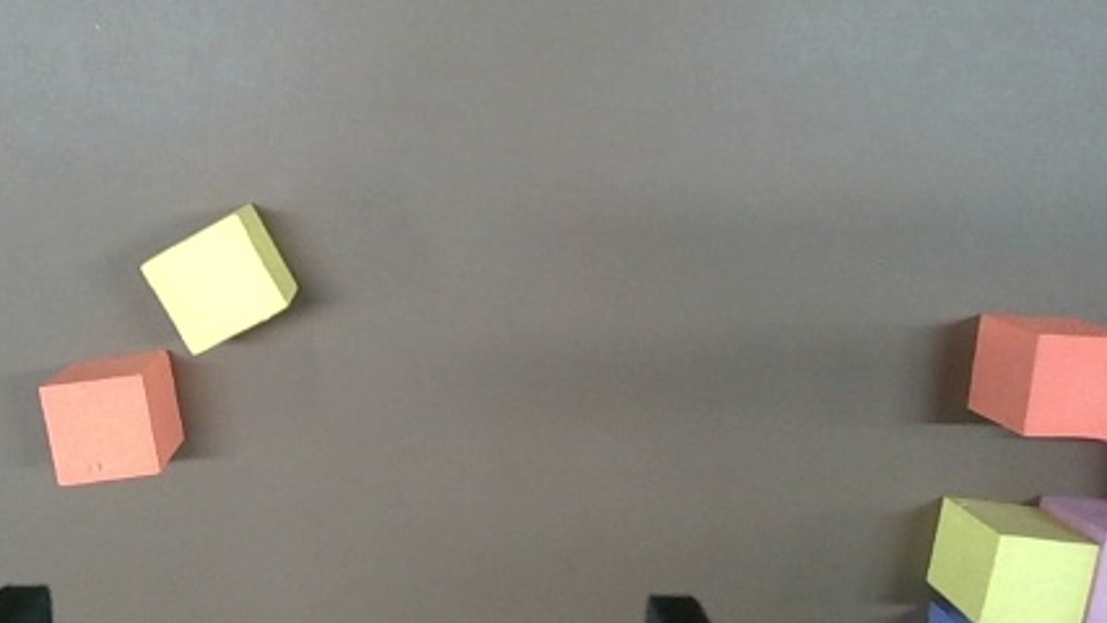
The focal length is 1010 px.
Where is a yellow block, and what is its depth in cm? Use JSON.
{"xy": [224, 281], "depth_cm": 55.8}
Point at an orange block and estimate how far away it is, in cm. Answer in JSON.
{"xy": [107, 406], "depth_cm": 56.7}
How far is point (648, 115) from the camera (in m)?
0.604
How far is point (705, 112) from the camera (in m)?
0.605
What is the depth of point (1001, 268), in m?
0.623
